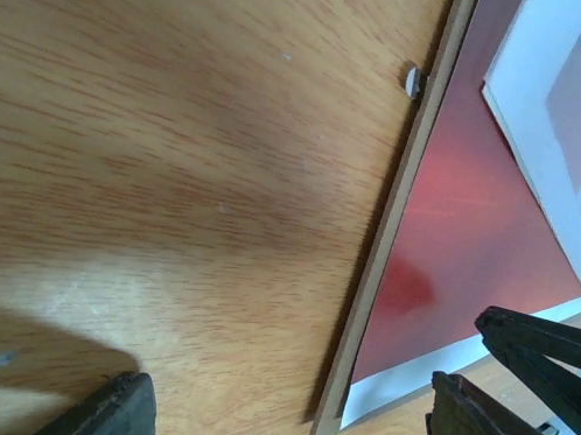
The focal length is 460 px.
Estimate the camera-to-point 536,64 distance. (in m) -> 0.167 m
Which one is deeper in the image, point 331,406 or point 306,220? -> point 331,406
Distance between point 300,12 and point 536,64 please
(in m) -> 0.116 m
